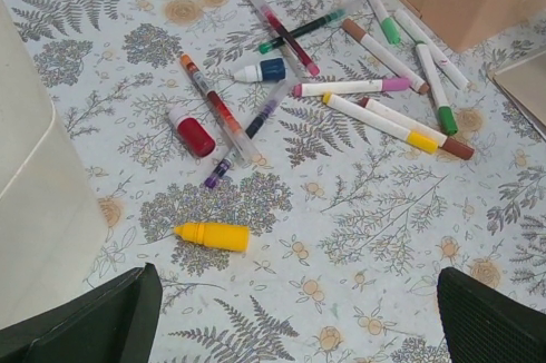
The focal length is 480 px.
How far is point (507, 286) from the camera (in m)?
0.42
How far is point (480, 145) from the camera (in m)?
0.49
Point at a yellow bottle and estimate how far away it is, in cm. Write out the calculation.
Position in the image: (216, 235)
Endpoints: (174, 230), (248, 239)
Apparent span = sqrt((248 - 174)^2 + (239 - 230)^2) = 75 px
Real span: about 6.0 cm
Depth = focal length * real span / apparent span = 480 * 6.0 / 75 = 38.4 cm
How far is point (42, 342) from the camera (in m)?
0.09
